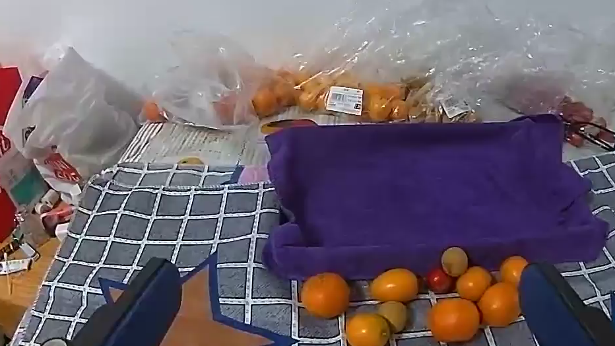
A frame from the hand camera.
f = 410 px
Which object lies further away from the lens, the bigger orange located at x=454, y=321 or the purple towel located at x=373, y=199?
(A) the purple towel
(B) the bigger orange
A
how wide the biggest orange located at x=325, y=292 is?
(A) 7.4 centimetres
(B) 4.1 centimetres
B
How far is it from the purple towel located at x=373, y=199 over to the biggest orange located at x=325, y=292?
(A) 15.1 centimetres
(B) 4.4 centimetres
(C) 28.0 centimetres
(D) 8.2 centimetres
A
